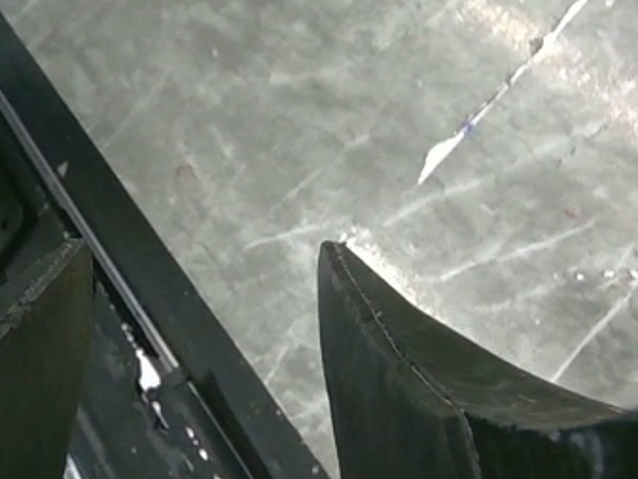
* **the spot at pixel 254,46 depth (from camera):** 13 inches.
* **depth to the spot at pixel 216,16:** 14 inches.
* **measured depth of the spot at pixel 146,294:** 14 inches.
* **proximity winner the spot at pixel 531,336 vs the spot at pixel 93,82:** The spot at pixel 531,336.
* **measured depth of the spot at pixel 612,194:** 10 inches.
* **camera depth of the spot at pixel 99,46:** 15 inches.
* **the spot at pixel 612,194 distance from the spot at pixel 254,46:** 7 inches.
